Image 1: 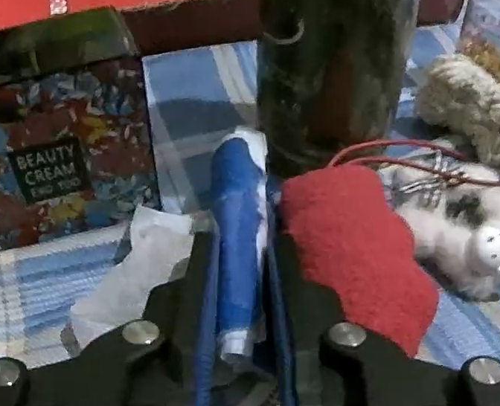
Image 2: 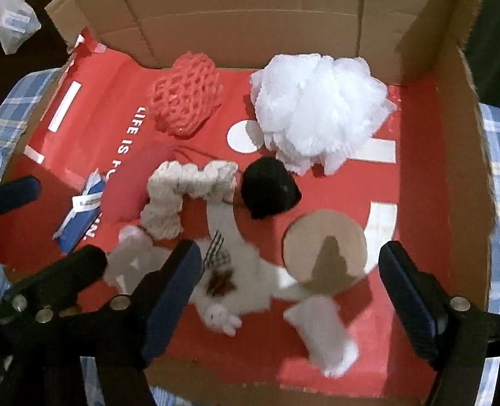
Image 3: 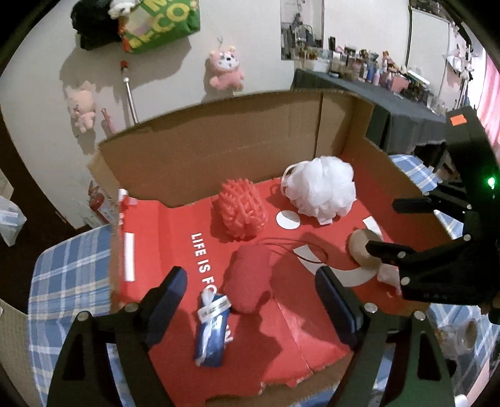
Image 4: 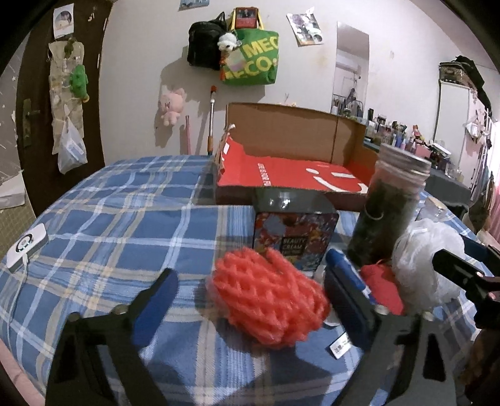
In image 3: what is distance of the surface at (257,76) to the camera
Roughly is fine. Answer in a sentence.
Along the camera's viewing axis, the surface at (257,76) is 86 cm out.
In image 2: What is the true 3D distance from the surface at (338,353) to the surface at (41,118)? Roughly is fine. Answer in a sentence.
In the real scene, the surface at (338,353) and the surface at (41,118) are separated by 32 cm, point to point.
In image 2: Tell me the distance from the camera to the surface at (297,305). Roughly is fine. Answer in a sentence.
The camera sees the surface at (297,305) at a depth of 16 cm.
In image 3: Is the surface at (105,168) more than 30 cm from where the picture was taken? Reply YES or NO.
NO.
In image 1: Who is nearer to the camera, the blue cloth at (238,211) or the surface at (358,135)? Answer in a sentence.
For the blue cloth at (238,211) versus the surface at (358,135), closer to the camera is the blue cloth at (238,211).
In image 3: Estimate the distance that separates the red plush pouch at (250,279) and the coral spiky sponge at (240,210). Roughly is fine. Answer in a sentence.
Going straight from the red plush pouch at (250,279) to the coral spiky sponge at (240,210) covers 7 cm.
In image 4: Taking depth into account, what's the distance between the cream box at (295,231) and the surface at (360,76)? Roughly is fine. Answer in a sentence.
Measured point to point, the cream box at (295,231) and the surface at (360,76) are 156 cm apart.
